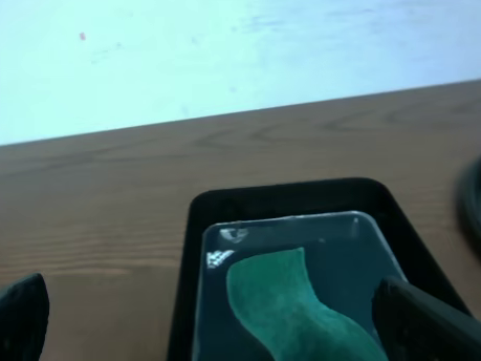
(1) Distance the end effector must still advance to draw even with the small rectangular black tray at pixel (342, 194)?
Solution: ~8.7 inches
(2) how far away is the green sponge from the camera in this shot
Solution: ~8.6 inches
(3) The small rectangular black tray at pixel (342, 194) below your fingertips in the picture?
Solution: No
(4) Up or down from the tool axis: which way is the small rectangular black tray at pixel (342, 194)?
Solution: Down
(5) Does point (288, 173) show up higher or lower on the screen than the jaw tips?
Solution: Higher
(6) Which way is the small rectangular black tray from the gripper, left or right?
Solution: Right
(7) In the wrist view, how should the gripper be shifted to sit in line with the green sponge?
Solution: 2.4 inches to the right, 4.5 inches down
